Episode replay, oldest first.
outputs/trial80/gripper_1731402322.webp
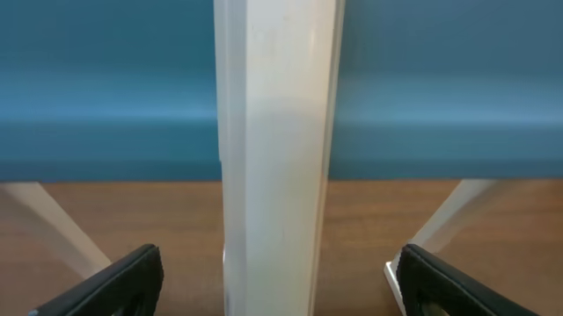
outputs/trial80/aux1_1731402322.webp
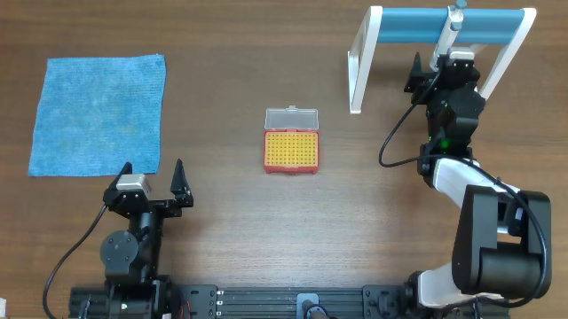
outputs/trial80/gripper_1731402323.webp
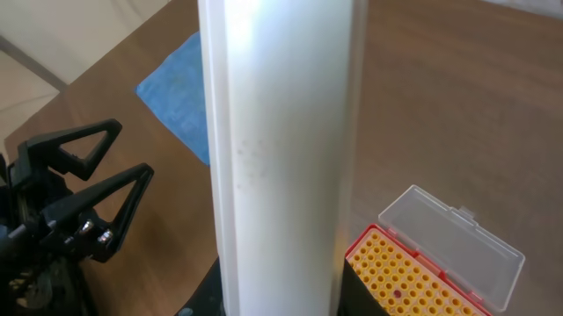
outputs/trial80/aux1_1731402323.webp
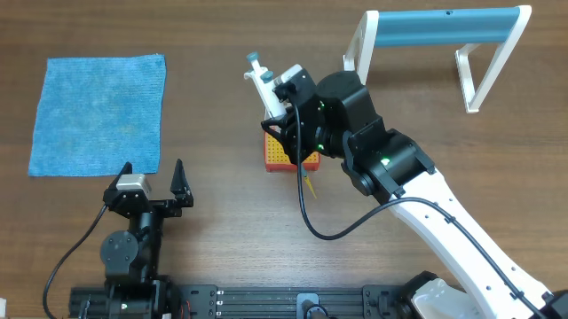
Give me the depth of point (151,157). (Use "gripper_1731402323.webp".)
19.9 inches.
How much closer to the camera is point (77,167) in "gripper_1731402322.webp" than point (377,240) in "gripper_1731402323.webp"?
7.9 inches.
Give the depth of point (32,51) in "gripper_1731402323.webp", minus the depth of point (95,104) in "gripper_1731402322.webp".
45.2 inches.
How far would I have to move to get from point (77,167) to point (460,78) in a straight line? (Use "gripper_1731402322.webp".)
4.5 inches.
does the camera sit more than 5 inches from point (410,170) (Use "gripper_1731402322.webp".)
No.
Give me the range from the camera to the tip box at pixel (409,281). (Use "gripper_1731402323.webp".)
2.9 inches.
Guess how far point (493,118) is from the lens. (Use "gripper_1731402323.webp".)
14.2 inches.
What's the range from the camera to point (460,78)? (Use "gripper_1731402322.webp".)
3.3 inches.
